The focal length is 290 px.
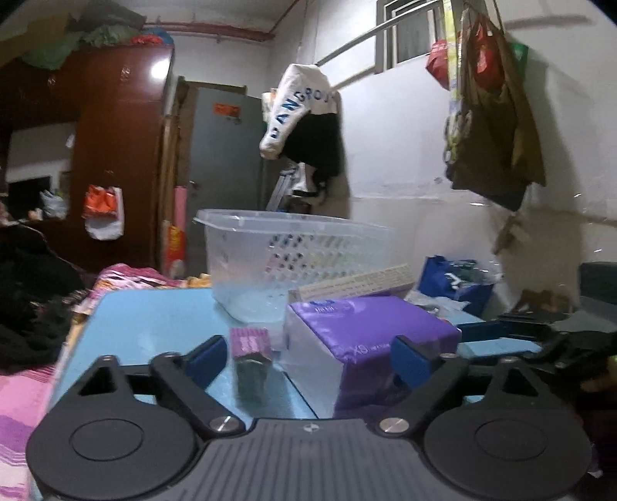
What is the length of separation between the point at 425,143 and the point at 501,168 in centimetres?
51.5

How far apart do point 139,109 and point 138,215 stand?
0.939m

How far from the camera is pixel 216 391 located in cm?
20.9

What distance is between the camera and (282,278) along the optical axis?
345 mm

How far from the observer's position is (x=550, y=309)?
0.604 meters

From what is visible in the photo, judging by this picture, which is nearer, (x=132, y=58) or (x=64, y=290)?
(x=64, y=290)

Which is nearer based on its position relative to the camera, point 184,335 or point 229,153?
point 184,335

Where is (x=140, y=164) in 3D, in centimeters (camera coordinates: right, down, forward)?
(-141.0, -91.4, 199.6)

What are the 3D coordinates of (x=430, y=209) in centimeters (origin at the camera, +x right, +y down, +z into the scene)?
(48.2, -24.9, 103.9)

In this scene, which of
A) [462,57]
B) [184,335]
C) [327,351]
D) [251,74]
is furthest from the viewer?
[251,74]

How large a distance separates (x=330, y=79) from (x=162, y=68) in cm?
153.1

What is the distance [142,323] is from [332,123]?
1585mm

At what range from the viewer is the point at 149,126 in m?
1.932

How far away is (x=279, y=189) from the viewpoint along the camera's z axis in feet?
7.080

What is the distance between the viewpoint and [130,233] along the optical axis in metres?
2.100

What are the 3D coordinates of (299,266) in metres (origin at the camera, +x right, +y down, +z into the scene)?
(-0.010, -0.008, 0.352)

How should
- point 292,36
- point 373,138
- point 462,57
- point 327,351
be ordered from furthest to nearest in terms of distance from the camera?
1. point 292,36
2. point 373,138
3. point 462,57
4. point 327,351

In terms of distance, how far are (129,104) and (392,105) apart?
2.110 meters

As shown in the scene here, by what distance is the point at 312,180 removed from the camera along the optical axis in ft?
5.207

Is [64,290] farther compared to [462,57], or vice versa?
[64,290]

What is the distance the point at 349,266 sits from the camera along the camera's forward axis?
402mm

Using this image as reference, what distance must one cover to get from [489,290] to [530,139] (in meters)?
0.478

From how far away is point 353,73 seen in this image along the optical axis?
138.0cm
